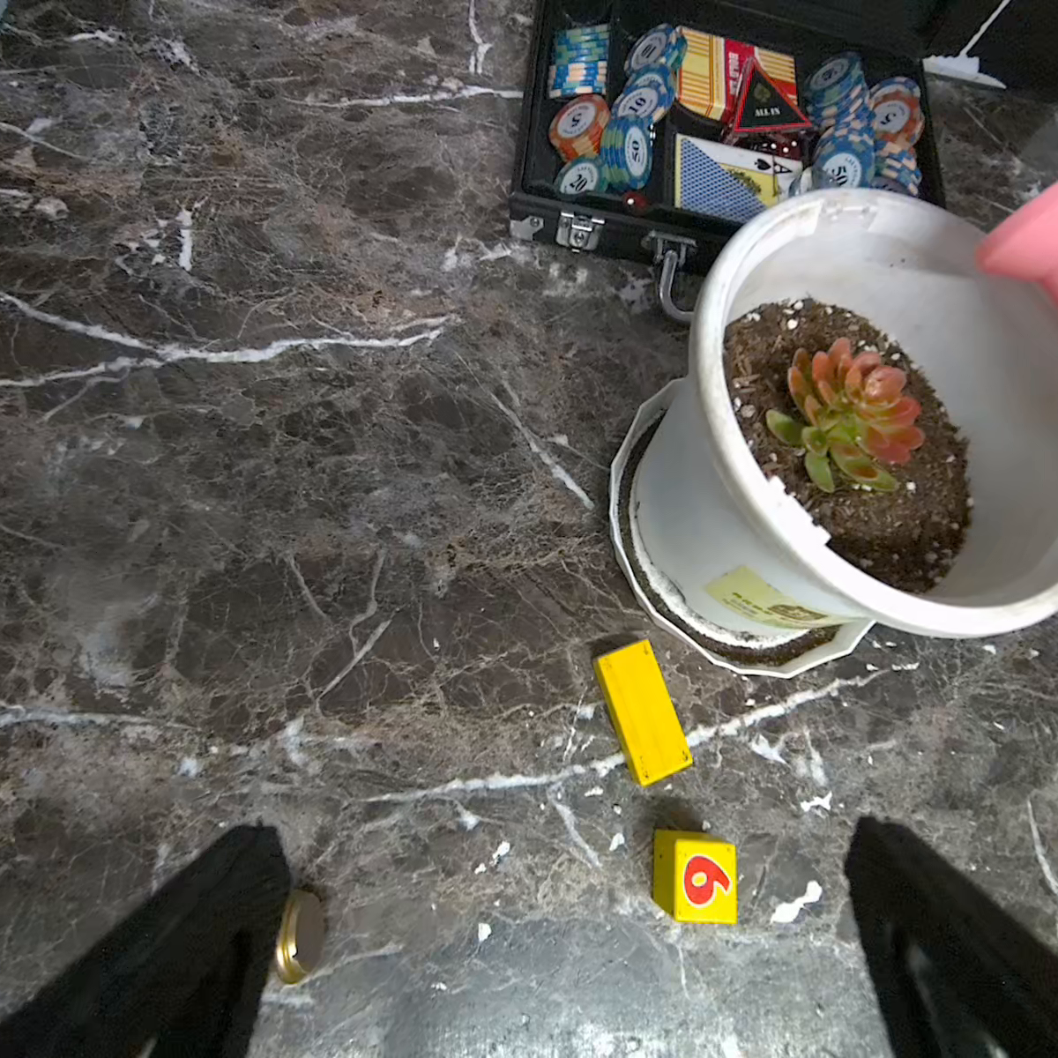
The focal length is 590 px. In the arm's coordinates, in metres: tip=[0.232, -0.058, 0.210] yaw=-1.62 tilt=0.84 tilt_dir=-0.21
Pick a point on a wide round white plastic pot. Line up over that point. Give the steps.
Wide round white plastic pot: pixel (864, 251)
Spot straight below the gripper: (488, 783)
Error right in the image: about 0.142 m
Error up in the image: about 0.199 m
Image right, in the arm's axes = (cos(yaw), sin(yaw)) = (cos(-1.62), sin(-1.62)) = (-0.049, -0.999)
Image up, in the arm's axes = (-sin(yaw), cos(yaw)) = (0.999, -0.049)
Move = error right * image right + error up * image up = 0.142 * (-0.049, -0.999) + 0.199 * (0.999, -0.049) = (0.192, -0.152) m
Target = tip + move = (0.232, -0.058) + (0.192, -0.152) = (0.424, -0.210) m
Length of the move = sqrt(0.192^2 + (-0.152)^2) = 0.245 m
Lined up before the move (within 0.02 m)? 0.245 >= 0.02, so no
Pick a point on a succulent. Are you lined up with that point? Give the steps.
Succulent: pixel (846, 391)
Spot straight below the gripper: (488, 783)
Error right in the image: about 0.129 m
Error up in the image: about 0.141 m
Image right, in the arm's axes = (cos(yaw), sin(yaw)) = (cos(-1.62), sin(-1.62)) = (-0.049, -0.999)
Image up, in the arm's axes = (-sin(yaw), cos(yaw)) = (0.999, -0.049)
Move = error right * image right + error up * image up = 0.129 * (-0.049, -0.999) + 0.141 * (0.999, -0.049) = (0.135, -0.136) m
Target = tip + move = (0.232, -0.058) + (0.135, -0.136) = (0.367, -0.194) m
Length of the move = sqrt(0.135^2 + (-0.136)^2) = 0.192 m
Lined up (within 0.02 m)? 0.192 >= 0.02, so no
